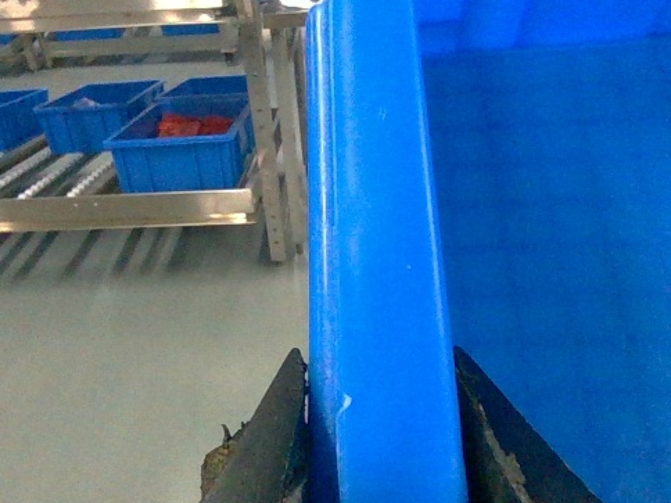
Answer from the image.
From where this photo was taken, how far away is pixel (x=0, y=151)?
=> 1996 millimetres
What's the 3D distance pixel (x=646, y=448) to pixel (x=465, y=72)?
=> 185 millimetres
Is pixel (x=646, y=448) nearer the camera than pixel (x=503, y=97) is?
=> yes
How far do you reckon pixel (x=503, y=97) is from pixel (x=0, y=151)?
=> 2171 millimetres
From the camera's point of view, is pixel (x=465, y=72) or pixel (x=240, y=459) farther away?
=> pixel (x=465, y=72)
